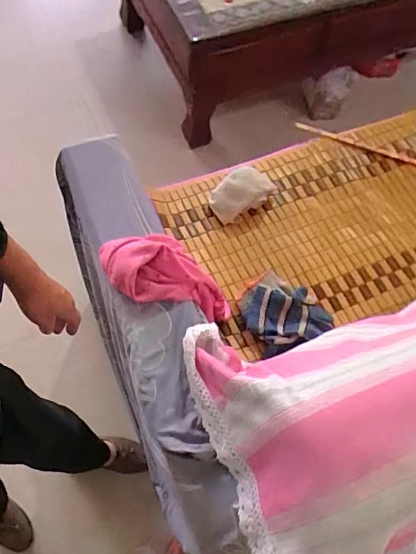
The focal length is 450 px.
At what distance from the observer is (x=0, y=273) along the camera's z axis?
18.84 inches

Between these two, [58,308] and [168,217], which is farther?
[168,217]

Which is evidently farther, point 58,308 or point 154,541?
point 154,541

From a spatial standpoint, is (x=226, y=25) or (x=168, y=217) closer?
(x=168, y=217)

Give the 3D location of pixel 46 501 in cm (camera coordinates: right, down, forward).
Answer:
(-41.6, 58.1, 106.4)

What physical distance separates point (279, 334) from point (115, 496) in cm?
62.2

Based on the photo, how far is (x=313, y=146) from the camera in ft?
3.79

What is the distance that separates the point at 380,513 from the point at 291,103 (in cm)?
160.5

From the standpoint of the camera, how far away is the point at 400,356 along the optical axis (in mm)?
529

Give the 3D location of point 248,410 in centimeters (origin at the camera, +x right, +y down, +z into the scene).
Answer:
(4.8, 16.0, 52.6)

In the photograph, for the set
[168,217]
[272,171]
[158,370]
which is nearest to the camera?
[158,370]

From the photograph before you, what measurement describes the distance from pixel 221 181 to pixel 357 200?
33.8 cm

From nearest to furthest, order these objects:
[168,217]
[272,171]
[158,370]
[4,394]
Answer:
[4,394] → [158,370] → [168,217] → [272,171]

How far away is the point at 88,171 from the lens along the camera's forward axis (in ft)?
2.74

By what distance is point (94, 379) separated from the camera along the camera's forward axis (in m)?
1.15

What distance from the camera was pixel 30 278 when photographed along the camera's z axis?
506mm

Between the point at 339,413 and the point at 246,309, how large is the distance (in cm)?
43.9

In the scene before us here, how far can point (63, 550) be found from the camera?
101.4 cm

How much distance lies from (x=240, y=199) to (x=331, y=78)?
96.7cm

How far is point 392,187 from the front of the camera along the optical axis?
1.16 meters

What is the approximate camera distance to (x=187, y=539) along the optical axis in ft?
2.39

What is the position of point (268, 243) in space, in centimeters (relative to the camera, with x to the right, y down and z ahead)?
(13.0, -6.9, 100.7)

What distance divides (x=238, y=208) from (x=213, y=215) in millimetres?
56
